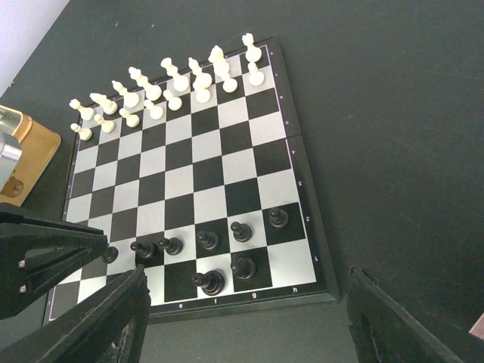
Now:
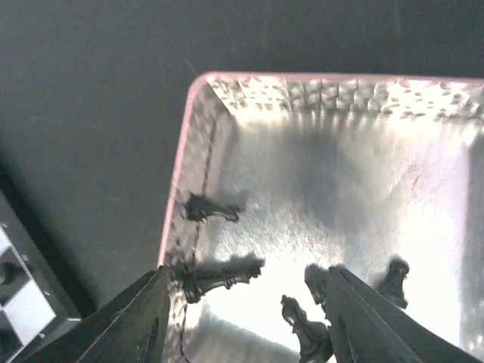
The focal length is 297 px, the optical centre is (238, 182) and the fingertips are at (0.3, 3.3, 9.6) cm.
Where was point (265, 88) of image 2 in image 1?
out of view
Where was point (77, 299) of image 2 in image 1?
[339, 281]
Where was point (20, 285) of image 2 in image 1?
[293, 238]
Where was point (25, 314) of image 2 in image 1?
[286, 263]
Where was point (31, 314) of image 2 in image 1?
[292, 266]
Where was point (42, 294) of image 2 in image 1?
[311, 257]
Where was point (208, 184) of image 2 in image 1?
out of view
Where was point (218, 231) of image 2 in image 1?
out of view
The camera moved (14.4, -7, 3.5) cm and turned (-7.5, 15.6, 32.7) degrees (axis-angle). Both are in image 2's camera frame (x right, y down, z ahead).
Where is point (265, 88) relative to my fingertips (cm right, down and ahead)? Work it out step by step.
Match in image 1: out of view, so can't triangulate
Estimated depth ≈ 15.8 cm
Right of the camera = (x - centre x) · depth / focal length = (265 - 238) · 15.8 / 297 = 1.4 cm
Down from the camera = (y - centre y) · depth / focal length = (88 - 182) · 15.8 / 297 = -5.0 cm
Offset = (right, down, depth) - fingertips = (1.4, -5.0, 15.8) - (0.3, 3.3, 9.6) = (1.1, -8.3, 6.2) cm
Between the fingers? no
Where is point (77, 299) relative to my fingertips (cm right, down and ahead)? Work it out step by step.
Match in image 1: (339, 281)
Lens distortion: small
Corrected for the turn = (339, 281) rotated by (7.5, -15.6, -32.7) degrees = (280, 194)
Parallax in x = 280 - 77 = 203 px
Pixels from centre = 280 - 238 = 42 px
Depth = (focal length · move right - pixels from centre · move ahead) / parallax = (297 · 14.4 - 42 · 3.5) / 203 = (4276.8 - 147) / 203 = 4129.8 / 203 = 20.3 cm
Right of the camera ≈ -11.2 cm
Down from the camera ≈ 8.1 cm
Offset = (right, down, depth) - fingertips = (-11.2, 8.1, 20.3) - (0.3, 3.3, 9.6) = (-11.5, 4.8, 10.7) cm
Between the fingers? no
